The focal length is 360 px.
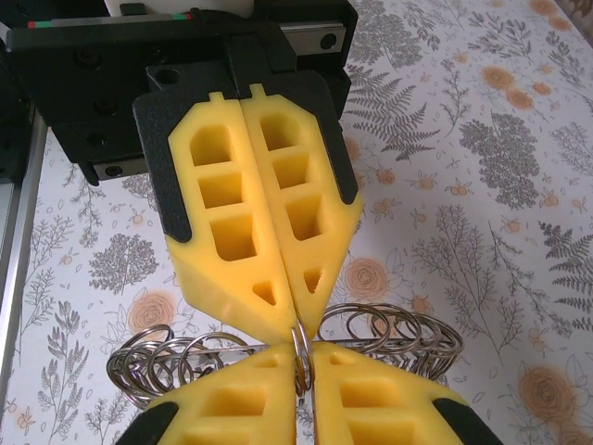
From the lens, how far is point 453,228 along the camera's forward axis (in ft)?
1.188

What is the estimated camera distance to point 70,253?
0.340m

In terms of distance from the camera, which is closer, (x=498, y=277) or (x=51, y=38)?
(x=51, y=38)

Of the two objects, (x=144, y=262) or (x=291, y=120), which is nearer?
(x=291, y=120)

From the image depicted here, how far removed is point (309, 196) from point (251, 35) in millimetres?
51

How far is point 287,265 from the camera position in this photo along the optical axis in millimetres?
88

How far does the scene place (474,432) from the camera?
0.054 metres

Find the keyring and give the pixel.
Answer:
[398,335]

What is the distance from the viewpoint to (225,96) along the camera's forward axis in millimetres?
95

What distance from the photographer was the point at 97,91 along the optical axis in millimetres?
101

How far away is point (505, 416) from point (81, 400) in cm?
34.1

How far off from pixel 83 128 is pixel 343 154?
0.260ft

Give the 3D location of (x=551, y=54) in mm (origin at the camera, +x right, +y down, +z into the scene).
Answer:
(341, -226, 483)

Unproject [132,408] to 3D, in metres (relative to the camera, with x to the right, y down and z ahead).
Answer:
(-0.133, 0.148, 0.284)

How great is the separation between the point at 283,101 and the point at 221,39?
0.026 meters

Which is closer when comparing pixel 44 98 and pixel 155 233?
pixel 44 98

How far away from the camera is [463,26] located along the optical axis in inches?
19.84

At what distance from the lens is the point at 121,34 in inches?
3.71
